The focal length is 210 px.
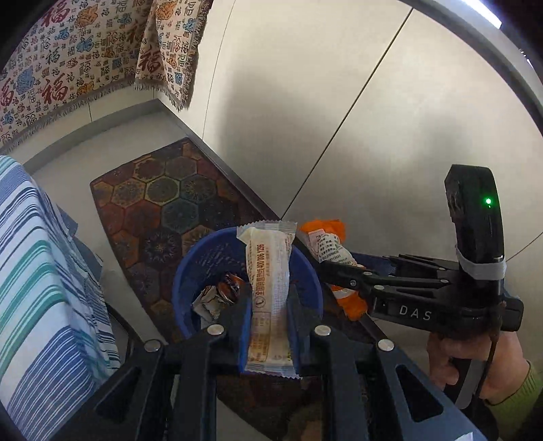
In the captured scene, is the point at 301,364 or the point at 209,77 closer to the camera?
the point at 301,364

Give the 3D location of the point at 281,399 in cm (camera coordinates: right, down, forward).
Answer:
(3.8, 44.3, 42.9)

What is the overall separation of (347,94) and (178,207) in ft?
1.859

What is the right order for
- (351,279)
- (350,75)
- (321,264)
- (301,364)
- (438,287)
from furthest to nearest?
(350,75) → (321,264) → (351,279) → (438,287) → (301,364)

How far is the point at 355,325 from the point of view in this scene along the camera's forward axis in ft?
1.956

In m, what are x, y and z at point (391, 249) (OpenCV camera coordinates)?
(0.257, 0.034, 0.379)

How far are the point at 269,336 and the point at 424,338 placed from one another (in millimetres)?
564

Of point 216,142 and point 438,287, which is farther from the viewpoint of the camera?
point 216,142

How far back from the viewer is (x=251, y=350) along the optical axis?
0.301 ft

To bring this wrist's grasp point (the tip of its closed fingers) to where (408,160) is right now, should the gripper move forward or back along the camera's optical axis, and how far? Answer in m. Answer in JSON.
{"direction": "forward", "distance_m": 0.141}

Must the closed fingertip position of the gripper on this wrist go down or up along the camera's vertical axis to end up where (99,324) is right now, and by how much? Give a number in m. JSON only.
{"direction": "down", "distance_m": 0.092}

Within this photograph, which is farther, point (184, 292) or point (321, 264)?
point (184, 292)

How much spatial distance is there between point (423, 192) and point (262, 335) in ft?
1.131

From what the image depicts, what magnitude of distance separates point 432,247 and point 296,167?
340mm

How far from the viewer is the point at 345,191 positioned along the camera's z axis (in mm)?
396

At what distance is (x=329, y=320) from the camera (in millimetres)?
584

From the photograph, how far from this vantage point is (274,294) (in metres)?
0.110

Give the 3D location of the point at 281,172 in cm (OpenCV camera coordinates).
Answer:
(3.5, -15.0, 49.6)

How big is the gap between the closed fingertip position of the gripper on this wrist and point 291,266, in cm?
27.8

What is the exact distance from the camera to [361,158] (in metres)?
0.334

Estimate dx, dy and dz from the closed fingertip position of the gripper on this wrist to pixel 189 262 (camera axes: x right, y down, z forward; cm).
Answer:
(-12.2, 1.1, 18.0)

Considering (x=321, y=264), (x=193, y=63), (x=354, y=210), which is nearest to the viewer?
(x=321, y=264)

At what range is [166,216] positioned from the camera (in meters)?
0.596

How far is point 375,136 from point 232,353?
14.34 inches

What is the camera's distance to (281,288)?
0.112m

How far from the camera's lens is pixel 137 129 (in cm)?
74.3

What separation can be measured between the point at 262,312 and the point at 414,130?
33.6cm
